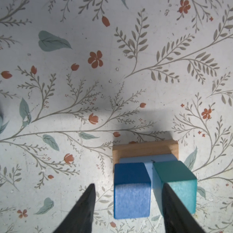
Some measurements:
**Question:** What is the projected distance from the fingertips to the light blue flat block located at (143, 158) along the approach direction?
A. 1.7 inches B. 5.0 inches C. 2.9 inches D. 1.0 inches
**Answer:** A

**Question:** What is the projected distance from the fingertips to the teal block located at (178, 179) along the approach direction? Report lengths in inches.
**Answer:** 0.5 inches

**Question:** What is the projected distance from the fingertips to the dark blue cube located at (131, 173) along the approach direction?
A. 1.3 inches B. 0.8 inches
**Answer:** B

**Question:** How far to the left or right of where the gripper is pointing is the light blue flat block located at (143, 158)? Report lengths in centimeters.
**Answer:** 1.8 centimeters right

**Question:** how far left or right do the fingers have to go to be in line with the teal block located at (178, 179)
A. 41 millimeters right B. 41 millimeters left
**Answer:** A

